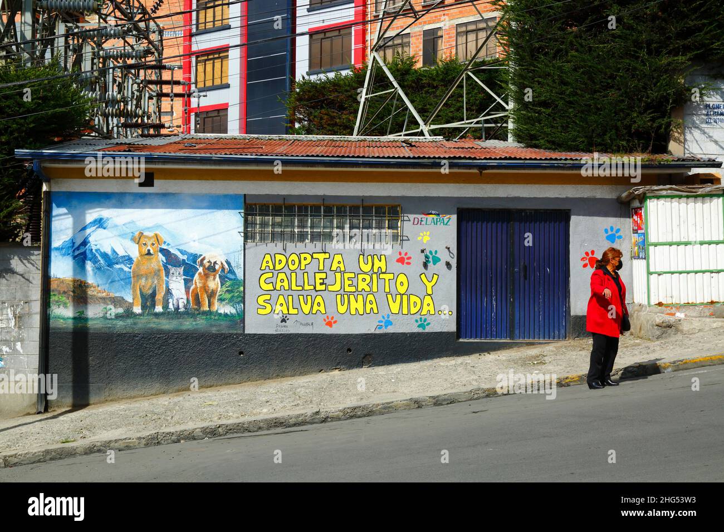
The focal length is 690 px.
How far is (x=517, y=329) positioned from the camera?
437 inches

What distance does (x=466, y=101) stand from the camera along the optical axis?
71.2 ft

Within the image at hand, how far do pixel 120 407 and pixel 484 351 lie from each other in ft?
18.5

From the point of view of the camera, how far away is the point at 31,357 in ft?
35.7

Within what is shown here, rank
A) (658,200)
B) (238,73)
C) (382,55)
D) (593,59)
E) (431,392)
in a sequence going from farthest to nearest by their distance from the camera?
(238,73)
(382,55)
(593,59)
(658,200)
(431,392)

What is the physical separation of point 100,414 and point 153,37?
75.9ft

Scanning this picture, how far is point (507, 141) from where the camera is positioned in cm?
1552

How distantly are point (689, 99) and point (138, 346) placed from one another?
10664mm

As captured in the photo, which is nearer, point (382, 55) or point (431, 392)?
point (431, 392)

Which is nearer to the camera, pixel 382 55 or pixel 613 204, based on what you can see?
pixel 613 204

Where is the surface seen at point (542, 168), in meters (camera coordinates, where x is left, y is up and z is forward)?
(-2.82, 1.52, 10.75)

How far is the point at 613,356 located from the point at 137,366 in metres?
7.11

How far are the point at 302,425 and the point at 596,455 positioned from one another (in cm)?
371

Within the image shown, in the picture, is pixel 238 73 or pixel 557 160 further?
pixel 238 73

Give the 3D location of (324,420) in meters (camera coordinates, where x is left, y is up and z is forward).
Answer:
(0.45, -1.88, 8.41)

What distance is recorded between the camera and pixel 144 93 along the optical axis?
23.6 m

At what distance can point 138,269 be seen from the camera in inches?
433

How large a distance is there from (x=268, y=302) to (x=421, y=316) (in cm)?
244

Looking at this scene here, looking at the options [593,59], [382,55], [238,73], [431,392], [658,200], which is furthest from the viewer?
[238,73]

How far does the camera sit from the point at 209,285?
11.0 metres

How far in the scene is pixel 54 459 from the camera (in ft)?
26.3

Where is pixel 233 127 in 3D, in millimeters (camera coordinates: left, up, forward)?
(6065, 6565, 32594)

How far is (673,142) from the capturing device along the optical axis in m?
12.7
